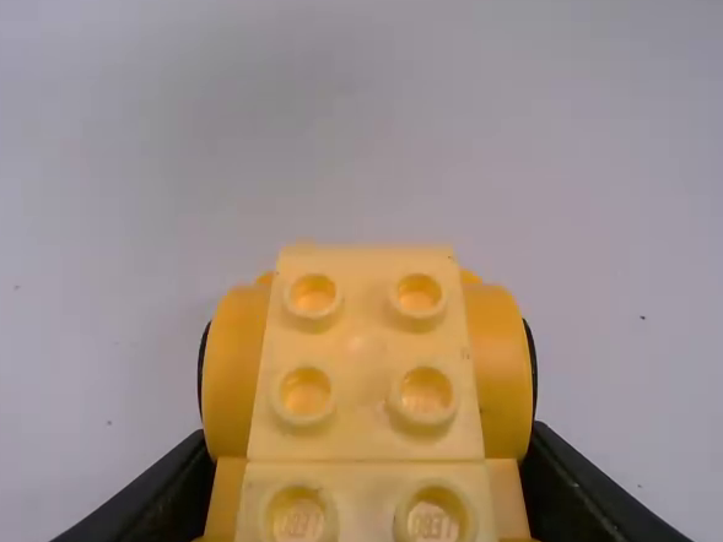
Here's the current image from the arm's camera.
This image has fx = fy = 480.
[request] Compare the depth of the surface at (x=716, y=125) and the surface at (x=616, y=325). Which is farther?
[reply] The surface at (x=716, y=125).
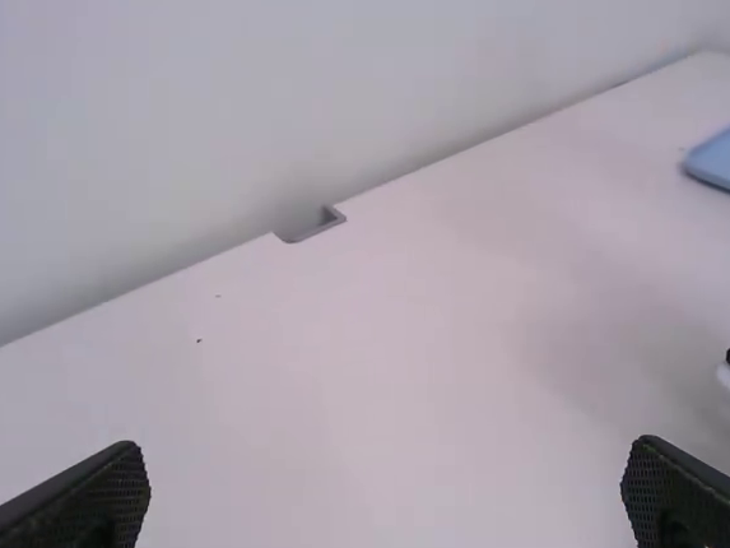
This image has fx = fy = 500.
[request] Compare the depth of the surface at (x=543, y=475) and the surface at (x=84, y=228). Which is farther?
[reply] The surface at (x=84, y=228).
